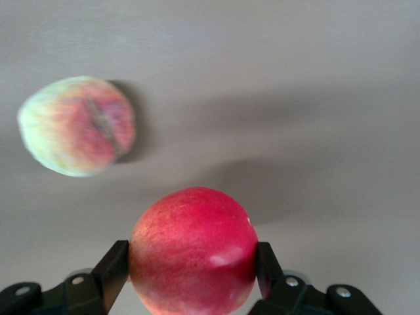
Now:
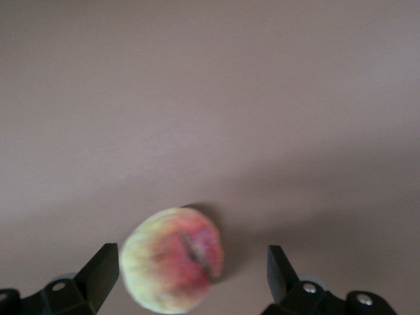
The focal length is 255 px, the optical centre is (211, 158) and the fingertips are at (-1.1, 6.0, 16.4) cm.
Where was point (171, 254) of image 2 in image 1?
[73, 117]
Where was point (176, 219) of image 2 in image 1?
[85, 86]
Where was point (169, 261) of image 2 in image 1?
[70, 123]
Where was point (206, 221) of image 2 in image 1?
[120, 96]
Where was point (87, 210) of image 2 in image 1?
out of view
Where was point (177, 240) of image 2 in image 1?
[82, 105]
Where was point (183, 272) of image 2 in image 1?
[85, 137]
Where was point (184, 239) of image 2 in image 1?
[89, 106]
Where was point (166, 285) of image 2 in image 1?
[65, 145]
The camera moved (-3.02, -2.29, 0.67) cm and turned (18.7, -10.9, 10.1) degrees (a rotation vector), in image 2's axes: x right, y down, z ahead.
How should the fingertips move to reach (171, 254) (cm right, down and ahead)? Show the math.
Match in image 1: (73, 117)
Lens distortion: small
With the camera's turn undone = (73, 117) rotated by (-18.7, 10.9, -10.1) degrees = (132, 220)
Disparity in x = 132 - 171 = -39 px
Pixels from centre = 132 - 211 = -79 px
Depth = (focal length × move right - pixels from centre × move ahead) / disparity = (255 × (-3.02) - (-79) × 0.67) / (-39) = (-770.1 - (-52.93)) / (-39) = -717.17 / (-39) = 18.4 cm
Right of the camera = (x - centre x) × depth / focal length = (171 - 211) × 18.4 / 255 = -2.9 cm
Down from the camera = (y - centre y) × depth / focal length = (254 - 158) × 18.4 / 255 = 6.9 cm
Offset = (right, down, depth) - fingertips = (-2.9, 6.9, 18.4) - (-1.1, 6.0, 16.4) = (-1.8, 0.9, 2.0) cm
Between the fingers? no
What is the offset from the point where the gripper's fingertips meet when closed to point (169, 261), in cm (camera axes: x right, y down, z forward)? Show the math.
Match in image 1: (70, 123)
Lens distortion: small
With the camera's turn undone = (70, 123) rotated by (-18.7, 10.9, -10.1) degrees = (129, 226)
Disparity in x = 129 - 169 = -40 px
Pixels from centre = 129 - 211 = -82 px
Depth = (focal length × move right - pixels from centre × move ahead) / disparity = (255 × (-3.02) - (-82) × 0.67) / (-40) = (-770.1 - (-54.94)) / (-40) = -715.16 / (-40) = 17.9 cm
Right of the camera = (x - centre x) × depth / focal length = (169 - 211) × 17.9 / 255 = -2.9 cm
Down from the camera = (y - centre y) × depth / focal length = (261 - 158) × 17.9 / 255 = 7.2 cm
Offset = (right, down, depth) - fingertips = (-2.9, 7.2, 17.9) - (-1.1, 6.0, 16.4) = (-1.8, 1.2, 1.5) cm
Between the fingers? maybe
